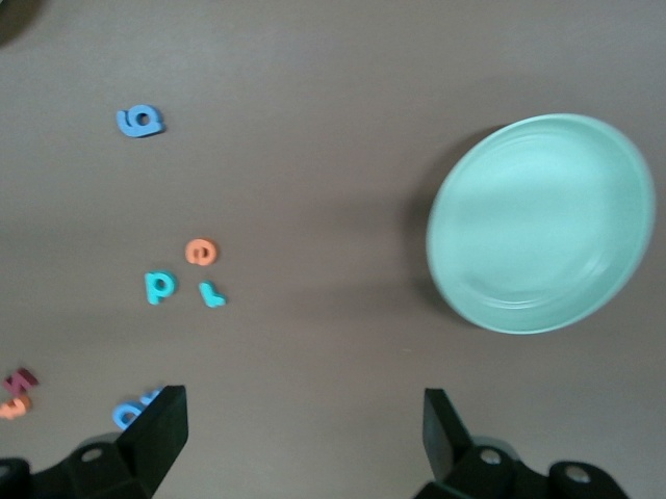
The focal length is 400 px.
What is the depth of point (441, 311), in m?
0.397
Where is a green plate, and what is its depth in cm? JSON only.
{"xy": [541, 224], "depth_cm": 36.9}
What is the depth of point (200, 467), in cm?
44.6
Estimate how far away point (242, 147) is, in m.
0.347
